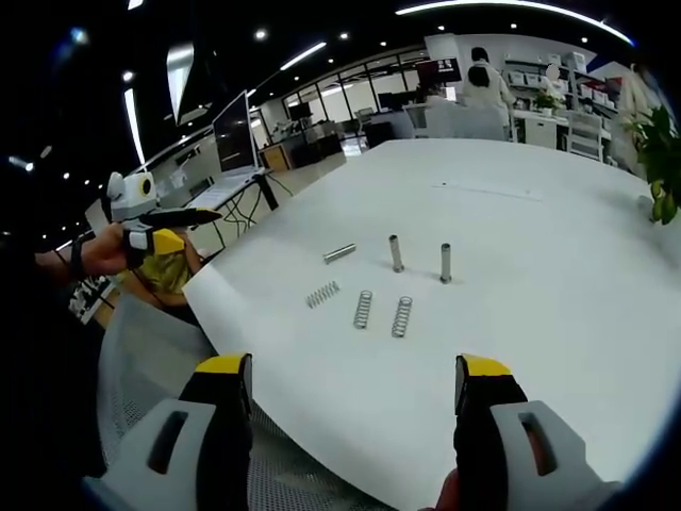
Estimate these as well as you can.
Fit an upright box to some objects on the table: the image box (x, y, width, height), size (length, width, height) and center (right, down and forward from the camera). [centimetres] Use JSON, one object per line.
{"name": "metal cylindrical pin", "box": [441, 244, 10, 40], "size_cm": [1.2, 1.1, 5.4], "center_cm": [13.5, 1.4, 26.6]}

